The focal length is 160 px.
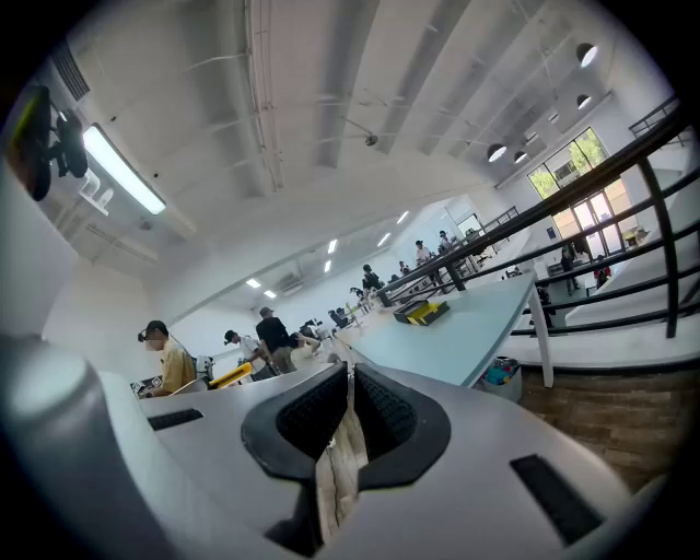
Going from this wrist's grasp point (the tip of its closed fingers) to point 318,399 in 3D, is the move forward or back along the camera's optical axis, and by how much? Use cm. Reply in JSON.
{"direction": "back", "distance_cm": 3.2}

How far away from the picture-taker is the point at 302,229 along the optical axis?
2.586 m

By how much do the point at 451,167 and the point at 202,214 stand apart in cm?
615.8

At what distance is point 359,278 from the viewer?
20.981 feet

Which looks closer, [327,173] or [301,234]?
[301,234]

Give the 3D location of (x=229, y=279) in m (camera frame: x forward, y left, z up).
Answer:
(2.186, 1.866, 0.020)

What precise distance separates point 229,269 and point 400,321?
8.267 ft

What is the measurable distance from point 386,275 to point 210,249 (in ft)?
16.578

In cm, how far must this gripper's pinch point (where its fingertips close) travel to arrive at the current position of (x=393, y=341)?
91.7

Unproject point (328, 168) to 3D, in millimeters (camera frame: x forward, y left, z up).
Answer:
(2930, 458, 2244)

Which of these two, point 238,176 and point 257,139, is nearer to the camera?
point 257,139

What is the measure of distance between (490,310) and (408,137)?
4.373 meters

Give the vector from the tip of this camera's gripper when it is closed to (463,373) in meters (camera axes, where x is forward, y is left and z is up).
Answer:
(0.263, -0.315, -0.203)

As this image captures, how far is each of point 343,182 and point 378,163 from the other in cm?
111.9

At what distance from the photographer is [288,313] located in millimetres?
5743

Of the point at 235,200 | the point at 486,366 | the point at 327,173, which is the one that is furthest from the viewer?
the point at 327,173

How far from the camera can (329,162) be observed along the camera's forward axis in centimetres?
288.2

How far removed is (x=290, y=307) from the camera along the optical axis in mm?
5792

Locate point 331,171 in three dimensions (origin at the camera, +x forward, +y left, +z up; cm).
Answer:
(293.9, 39.1, 219.3)

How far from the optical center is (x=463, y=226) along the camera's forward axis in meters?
4.719

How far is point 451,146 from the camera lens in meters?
3.548

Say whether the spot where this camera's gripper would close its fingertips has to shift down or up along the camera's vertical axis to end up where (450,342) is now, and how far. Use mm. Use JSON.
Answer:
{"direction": "down", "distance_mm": 185}

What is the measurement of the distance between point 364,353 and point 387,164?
402.0 cm

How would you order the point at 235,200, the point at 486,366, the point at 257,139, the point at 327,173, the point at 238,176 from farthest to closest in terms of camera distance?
the point at 327,173 > the point at 235,200 > the point at 238,176 > the point at 257,139 > the point at 486,366

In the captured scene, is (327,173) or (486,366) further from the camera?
(327,173)

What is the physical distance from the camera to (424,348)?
2.108 feet

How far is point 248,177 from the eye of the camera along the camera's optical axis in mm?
2118
